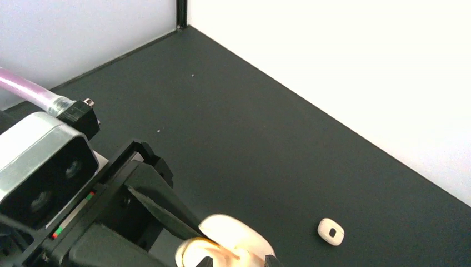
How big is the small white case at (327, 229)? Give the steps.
Real span ≈ 5.4 cm
Edge pixels: (319, 224), (342, 239)
Span in pixels = √((342 - 319)² + (239 - 224)²) = 27 px
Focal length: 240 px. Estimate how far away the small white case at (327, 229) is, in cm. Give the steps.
Depth = focal length · real span / span in pixels = 240 · 5.4 / 27 = 48.0 cm
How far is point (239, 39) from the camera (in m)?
0.793
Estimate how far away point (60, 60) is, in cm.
63.5
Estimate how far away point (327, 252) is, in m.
0.500
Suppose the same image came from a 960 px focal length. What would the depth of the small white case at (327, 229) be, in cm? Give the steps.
Depth = focal length · real span / span in pixels = 960 · 5.4 / 27 = 192.0 cm
